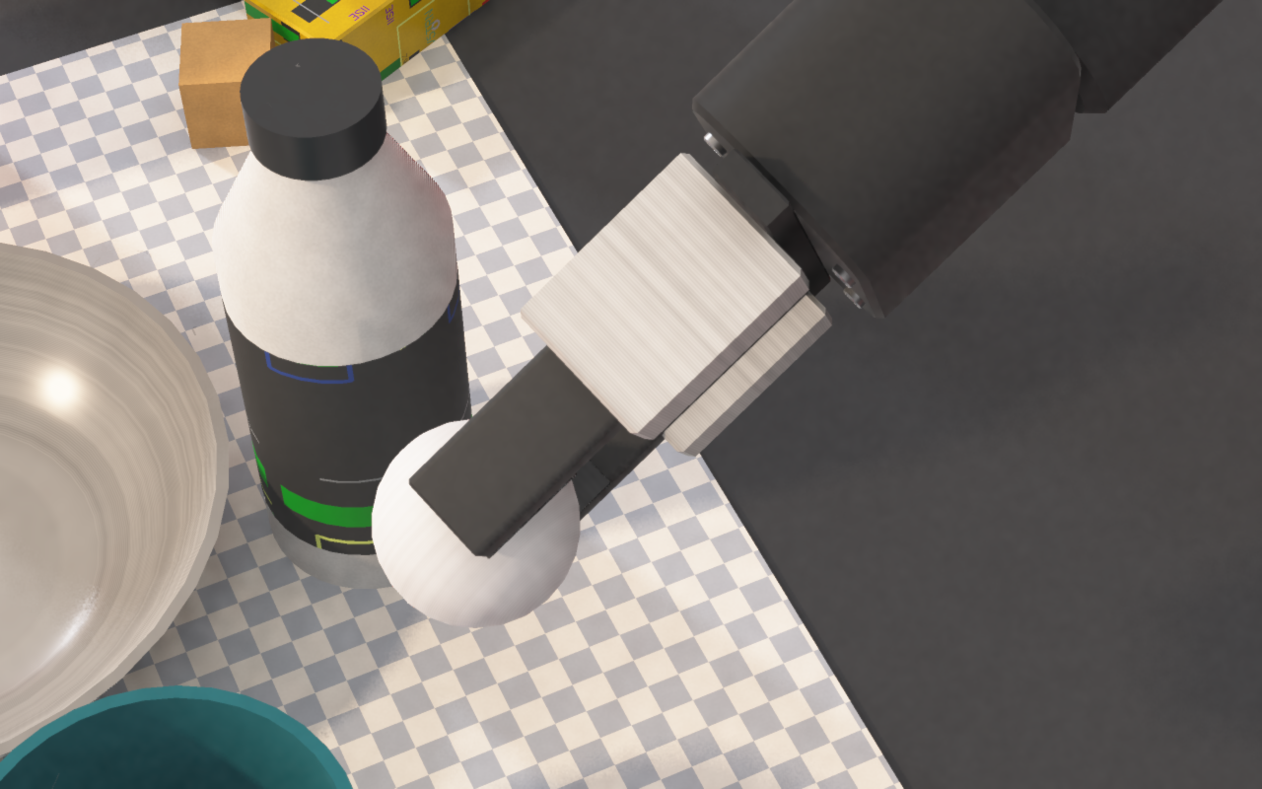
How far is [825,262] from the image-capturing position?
484 millimetres

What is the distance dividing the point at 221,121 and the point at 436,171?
0.208 ft

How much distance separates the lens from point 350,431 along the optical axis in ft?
1.875

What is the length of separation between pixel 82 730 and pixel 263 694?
95 millimetres

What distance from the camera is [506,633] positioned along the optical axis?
61.3cm

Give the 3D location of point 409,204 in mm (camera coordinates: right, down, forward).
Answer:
(-49, -42, 542)

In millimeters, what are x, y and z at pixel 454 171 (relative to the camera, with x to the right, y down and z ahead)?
(-51, -64, 712)

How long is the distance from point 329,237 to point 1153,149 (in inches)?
11.32

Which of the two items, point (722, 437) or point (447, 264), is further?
point (722, 437)

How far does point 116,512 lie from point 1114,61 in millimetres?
297

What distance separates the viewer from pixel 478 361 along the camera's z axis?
668 millimetres

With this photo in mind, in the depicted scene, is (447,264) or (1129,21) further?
(447,264)

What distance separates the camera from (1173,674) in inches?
23.88

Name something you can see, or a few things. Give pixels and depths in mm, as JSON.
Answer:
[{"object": "bottle", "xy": [335, 301], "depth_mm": 539}]

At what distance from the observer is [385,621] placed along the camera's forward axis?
616 millimetres

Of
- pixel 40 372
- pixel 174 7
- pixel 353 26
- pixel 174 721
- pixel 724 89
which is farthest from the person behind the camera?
pixel 174 7

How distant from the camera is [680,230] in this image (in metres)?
0.429

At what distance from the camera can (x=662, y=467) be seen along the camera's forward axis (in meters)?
0.645
